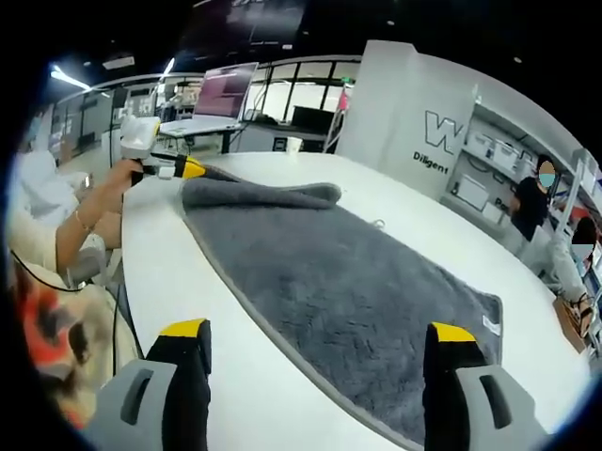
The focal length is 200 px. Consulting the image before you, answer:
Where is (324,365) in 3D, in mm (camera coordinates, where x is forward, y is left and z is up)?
(157, -12, -125)

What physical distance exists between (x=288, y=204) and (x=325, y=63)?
171.26 inches

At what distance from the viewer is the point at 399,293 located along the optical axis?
26.4 centimetres

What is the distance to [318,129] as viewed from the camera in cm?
318.7

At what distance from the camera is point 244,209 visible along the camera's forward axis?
1.152ft

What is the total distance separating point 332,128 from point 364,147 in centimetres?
54.0

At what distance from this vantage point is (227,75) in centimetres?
53.3

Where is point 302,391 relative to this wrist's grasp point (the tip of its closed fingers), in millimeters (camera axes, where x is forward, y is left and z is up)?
(7, 20, -84)

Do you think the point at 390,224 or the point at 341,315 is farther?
the point at 390,224

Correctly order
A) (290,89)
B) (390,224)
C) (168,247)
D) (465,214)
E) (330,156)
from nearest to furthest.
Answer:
1. (168,247)
2. (390,224)
3. (330,156)
4. (465,214)
5. (290,89)

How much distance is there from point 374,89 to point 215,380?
123.63 inches

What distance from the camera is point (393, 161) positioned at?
2.45 m

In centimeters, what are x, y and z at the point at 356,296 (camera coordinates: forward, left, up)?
(24.5, -5.7, -8.1)

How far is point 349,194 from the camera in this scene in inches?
23.23

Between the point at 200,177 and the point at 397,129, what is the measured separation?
106.63 inches

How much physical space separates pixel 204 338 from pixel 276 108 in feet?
17.04

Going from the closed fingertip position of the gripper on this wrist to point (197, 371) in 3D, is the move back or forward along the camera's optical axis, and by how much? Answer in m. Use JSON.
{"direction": "back", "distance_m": 0.071}

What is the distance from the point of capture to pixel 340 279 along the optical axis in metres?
0.26

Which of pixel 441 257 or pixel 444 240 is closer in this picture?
pixel 441 257

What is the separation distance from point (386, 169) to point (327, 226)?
254.5cm

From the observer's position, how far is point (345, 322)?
0.675 ft

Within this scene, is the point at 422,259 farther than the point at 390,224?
No

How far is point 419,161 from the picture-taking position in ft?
7.38

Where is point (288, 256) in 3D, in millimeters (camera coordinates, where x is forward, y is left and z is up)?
(278, 33, -33)

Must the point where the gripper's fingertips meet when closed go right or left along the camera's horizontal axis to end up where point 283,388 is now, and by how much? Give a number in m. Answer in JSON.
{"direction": "left", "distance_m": 0.036}

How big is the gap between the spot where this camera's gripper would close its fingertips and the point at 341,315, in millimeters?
98

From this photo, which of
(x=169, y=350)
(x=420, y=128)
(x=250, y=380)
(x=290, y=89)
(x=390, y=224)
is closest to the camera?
(x=169, y=350)
